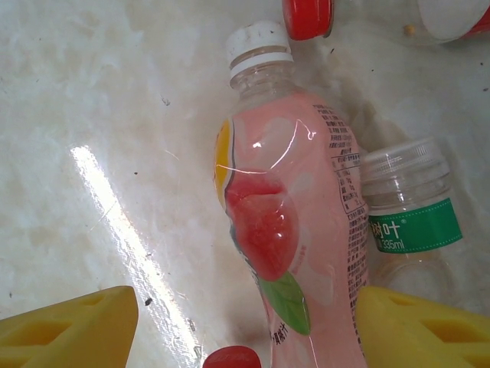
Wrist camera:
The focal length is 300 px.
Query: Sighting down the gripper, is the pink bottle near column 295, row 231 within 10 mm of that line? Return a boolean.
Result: false
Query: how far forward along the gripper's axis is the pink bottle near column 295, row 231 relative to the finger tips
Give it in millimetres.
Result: Roughly 25 mm.
